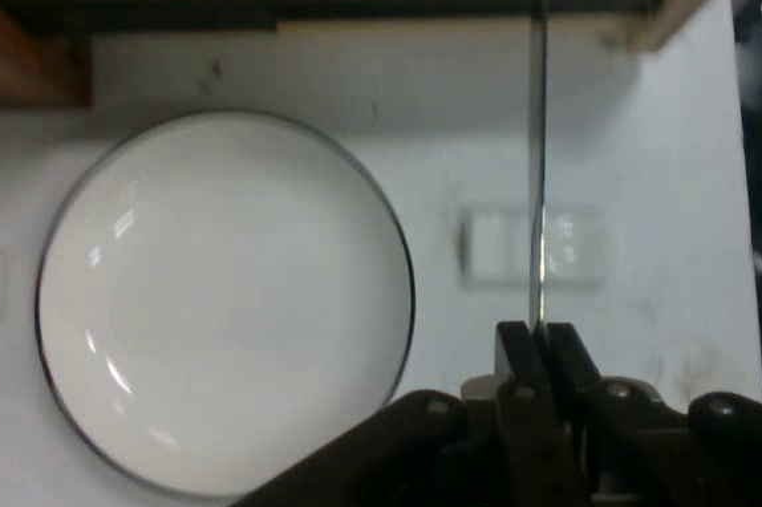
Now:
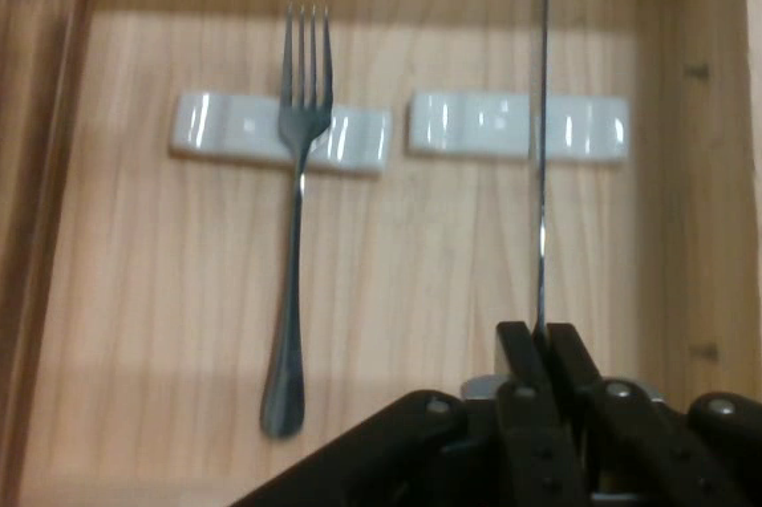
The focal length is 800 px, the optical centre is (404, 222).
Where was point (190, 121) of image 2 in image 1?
out of view
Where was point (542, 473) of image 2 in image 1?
on the gripper
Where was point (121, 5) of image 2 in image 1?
out of view
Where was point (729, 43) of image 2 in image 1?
out of view
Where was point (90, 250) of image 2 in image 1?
out of view
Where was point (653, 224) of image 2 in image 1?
out of view
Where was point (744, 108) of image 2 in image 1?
out of view
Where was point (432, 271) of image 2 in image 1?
out of view
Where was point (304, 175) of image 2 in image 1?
out of view
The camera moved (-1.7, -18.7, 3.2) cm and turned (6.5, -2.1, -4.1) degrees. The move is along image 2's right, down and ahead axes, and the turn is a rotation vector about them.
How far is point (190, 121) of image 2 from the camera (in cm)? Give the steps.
In image 1: out of view, so can't triangulate
Depth ~ 42.5 cm
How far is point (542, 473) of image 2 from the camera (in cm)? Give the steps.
In image 1: it moves with the camera, so can't triangulate
Depth ~ 10.6 cm
